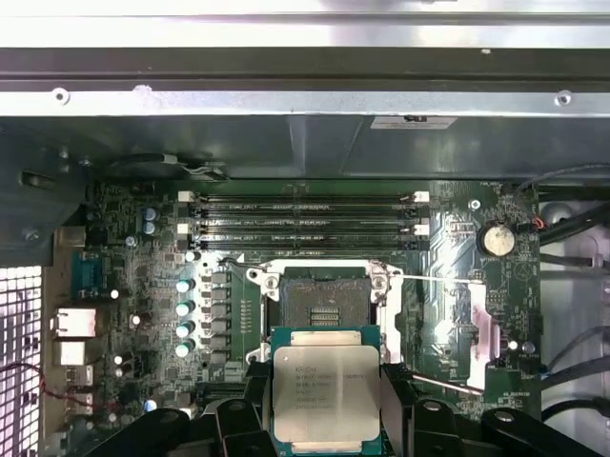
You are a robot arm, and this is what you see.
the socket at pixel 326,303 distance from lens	24.7 cm
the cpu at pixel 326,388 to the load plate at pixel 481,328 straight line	10.2 cm
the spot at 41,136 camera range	15.7 cm
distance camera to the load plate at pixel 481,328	20.0 cm
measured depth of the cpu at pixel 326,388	14.7 cm
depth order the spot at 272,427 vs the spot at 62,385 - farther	the spot at 62,385
